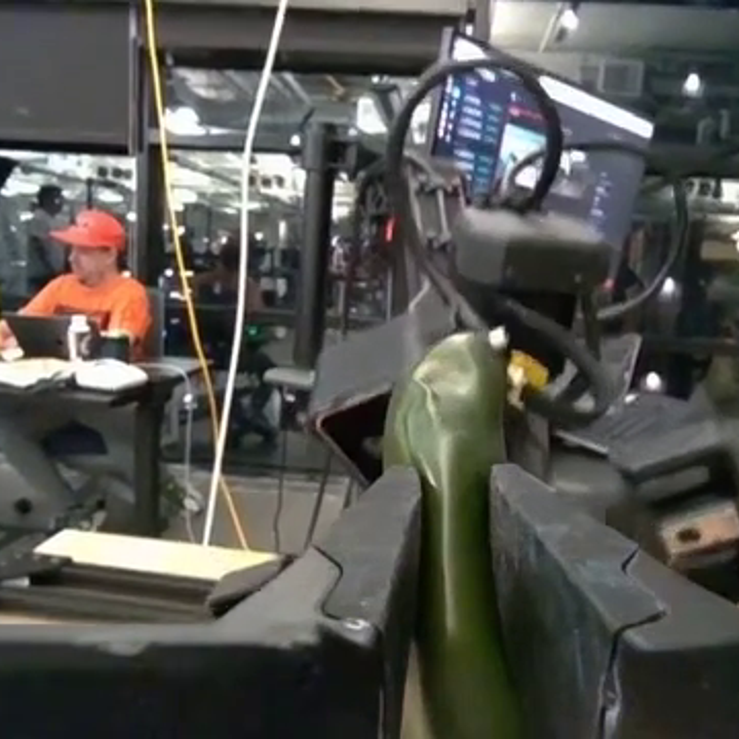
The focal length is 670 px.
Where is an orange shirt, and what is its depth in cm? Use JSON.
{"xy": [111, 304], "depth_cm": 210.2}
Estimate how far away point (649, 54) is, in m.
3.234
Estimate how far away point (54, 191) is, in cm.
336.7
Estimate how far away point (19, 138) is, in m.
3.170
